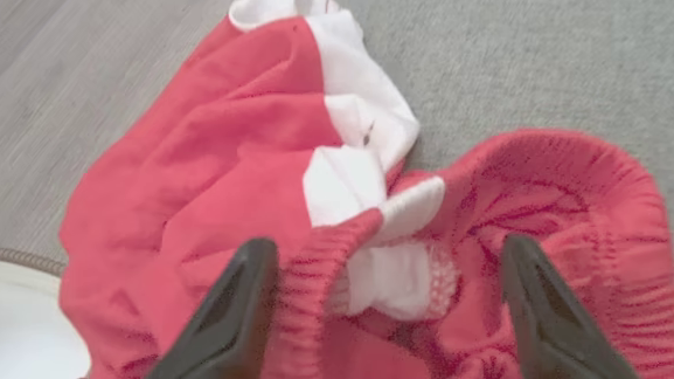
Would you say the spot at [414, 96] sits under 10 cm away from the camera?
no

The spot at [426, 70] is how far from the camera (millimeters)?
197 mm

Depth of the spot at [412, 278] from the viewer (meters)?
0.130 m

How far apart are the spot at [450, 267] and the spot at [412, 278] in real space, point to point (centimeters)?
1.2 cm

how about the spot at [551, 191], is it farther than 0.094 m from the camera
yes

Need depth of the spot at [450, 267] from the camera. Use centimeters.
13.6 cm

